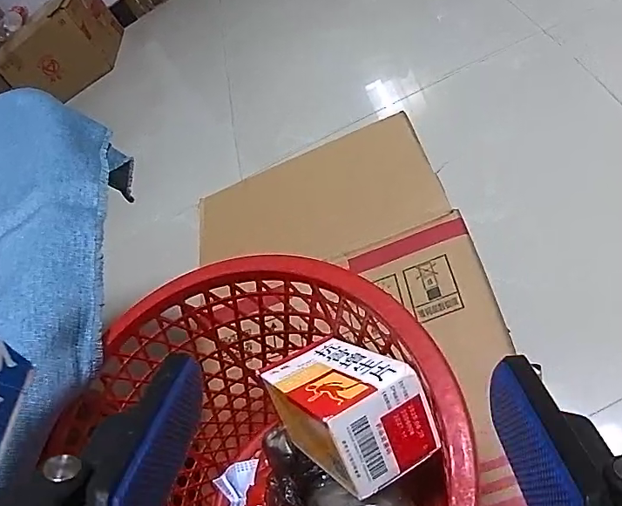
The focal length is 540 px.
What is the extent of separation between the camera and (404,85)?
47.09 inches

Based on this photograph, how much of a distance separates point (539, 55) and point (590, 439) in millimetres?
1171

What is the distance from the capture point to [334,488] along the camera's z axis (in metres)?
0.244

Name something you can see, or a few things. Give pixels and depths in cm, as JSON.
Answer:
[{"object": "orange carton", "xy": [354, 409], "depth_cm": 21.4}, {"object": "red basket", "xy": [444, 413], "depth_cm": 19.2}]

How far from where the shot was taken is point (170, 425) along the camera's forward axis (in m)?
0.097

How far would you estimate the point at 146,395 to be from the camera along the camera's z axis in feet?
0.331

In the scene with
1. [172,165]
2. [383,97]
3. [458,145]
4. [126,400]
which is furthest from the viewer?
[172,165]

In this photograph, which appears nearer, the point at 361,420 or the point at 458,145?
the point at 361,420

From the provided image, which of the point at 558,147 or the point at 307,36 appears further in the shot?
the point at 307,36

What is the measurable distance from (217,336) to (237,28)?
5.589ft

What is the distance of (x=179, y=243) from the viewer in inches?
48.97

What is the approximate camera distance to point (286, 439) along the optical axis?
28.2 centimetres

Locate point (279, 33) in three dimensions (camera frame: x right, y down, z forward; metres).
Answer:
(-0.107, -0.697, 1.614)

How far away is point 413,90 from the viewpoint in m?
1.173

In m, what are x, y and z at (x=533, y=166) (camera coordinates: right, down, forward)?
(0.405, -0.155, 0.910)

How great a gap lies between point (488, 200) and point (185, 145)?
899 millimetres

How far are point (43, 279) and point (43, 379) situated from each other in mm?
61

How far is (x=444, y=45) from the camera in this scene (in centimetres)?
121.5
